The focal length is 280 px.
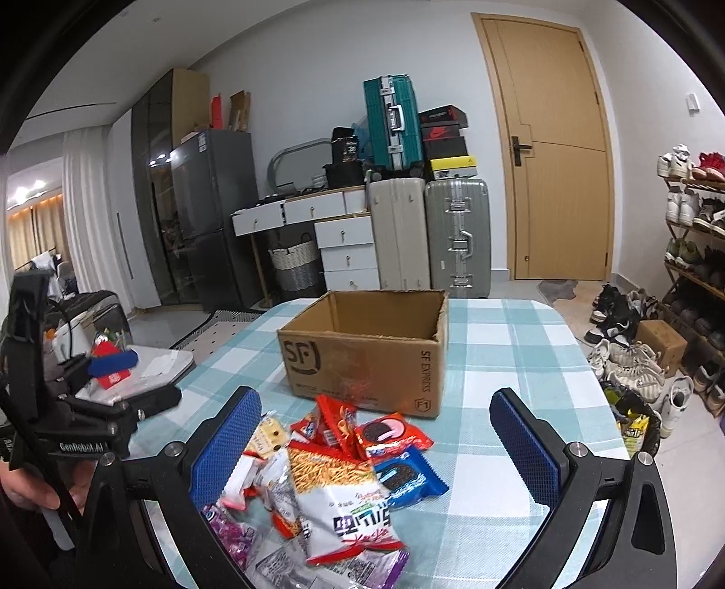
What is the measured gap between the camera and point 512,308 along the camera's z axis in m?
0.55

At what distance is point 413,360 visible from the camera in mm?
292

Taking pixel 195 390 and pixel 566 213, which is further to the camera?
pixel 566 213

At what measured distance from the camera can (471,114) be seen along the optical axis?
1545 mm

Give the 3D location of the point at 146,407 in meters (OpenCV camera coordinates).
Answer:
(-0.150, 0.062, 0.128)

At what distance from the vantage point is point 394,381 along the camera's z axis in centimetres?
30.9

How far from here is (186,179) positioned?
1655 mm

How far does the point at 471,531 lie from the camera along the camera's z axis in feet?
0.59

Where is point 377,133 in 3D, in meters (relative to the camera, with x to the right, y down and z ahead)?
(0.014, -1.071, 1.413)

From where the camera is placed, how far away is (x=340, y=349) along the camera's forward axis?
1.031ft

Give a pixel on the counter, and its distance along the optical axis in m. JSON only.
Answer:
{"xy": [512, 363], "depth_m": 0.388}

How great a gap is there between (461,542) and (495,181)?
6.942ft

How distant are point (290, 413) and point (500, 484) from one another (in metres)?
0.28

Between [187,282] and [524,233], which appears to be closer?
[524,233]

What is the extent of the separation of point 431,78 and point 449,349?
2.07 m

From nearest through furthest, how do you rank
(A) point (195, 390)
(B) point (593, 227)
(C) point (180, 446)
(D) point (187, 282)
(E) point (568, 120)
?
(C) point (180, 446), (A) point (195, 390), (E) point (568, 120), (B) point (593, 227), (D) point (187, 282)

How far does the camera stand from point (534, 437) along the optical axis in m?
0.07

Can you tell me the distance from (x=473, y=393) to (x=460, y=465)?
11.7cm
